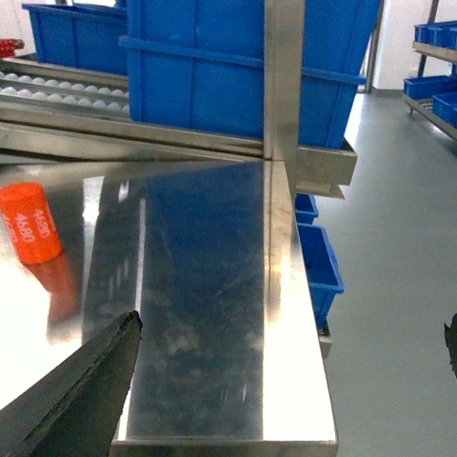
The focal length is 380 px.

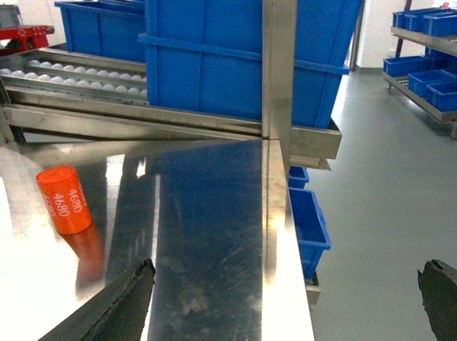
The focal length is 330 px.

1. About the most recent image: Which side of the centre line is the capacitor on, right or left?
Left
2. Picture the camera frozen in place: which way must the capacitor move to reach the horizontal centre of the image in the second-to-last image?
Right
